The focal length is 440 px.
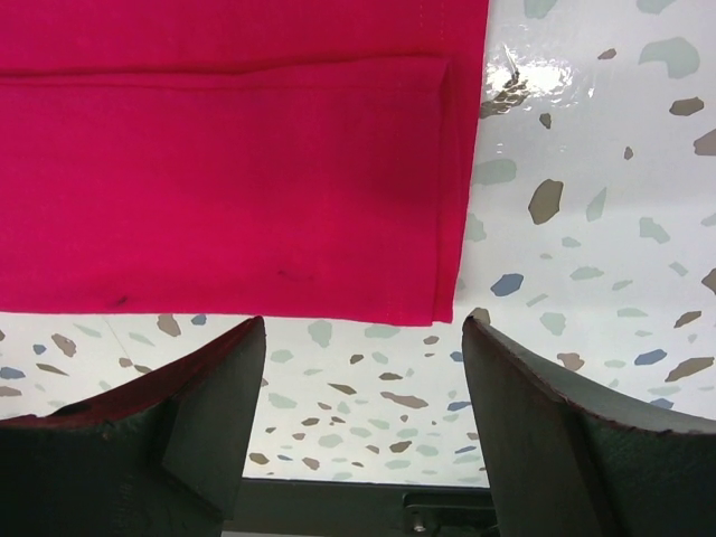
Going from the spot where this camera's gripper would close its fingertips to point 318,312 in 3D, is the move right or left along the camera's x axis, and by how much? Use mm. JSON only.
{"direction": "left", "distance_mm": 22}

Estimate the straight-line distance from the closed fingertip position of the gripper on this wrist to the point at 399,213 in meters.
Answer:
0.05

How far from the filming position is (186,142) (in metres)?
0.16

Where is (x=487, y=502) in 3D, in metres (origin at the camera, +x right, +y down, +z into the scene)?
(0.098, 0.186, 0.357)

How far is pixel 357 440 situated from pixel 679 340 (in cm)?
20.6

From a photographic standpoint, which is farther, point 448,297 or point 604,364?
point 604,364

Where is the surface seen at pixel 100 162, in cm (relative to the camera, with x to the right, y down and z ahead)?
(-10.4, -4.4, 17.0)

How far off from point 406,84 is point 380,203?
4.7cm

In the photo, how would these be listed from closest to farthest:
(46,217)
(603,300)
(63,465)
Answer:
(63,465)
(46,217)
(603,300)

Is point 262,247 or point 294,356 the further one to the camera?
point 294,356

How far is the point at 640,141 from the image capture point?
156 mm

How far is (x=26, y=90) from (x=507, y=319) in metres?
0.22

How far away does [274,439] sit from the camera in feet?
1.03

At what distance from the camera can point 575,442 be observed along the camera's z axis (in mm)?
69

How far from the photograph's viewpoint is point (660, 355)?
0.766ft

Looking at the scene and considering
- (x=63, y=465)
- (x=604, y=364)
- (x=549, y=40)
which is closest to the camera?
(x=63, y=465)

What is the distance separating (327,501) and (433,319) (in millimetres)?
248

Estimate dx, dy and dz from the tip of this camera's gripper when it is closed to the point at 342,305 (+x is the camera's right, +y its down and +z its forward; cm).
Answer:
(-1.0, -0.3, 6.2)

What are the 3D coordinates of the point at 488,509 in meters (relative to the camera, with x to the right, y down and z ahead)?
(0.100, 0.193, 0.359)

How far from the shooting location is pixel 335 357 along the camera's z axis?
0.25 metres

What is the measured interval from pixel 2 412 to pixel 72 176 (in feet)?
0.79

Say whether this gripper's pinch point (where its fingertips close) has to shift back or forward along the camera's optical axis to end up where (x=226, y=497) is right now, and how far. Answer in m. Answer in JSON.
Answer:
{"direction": "back", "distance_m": 0.042}

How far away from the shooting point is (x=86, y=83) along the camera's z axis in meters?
0.15

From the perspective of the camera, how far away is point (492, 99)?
0.15 m

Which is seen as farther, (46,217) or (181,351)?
(181,351)

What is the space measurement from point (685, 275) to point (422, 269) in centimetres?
11.9

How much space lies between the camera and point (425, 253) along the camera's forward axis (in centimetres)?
19.0
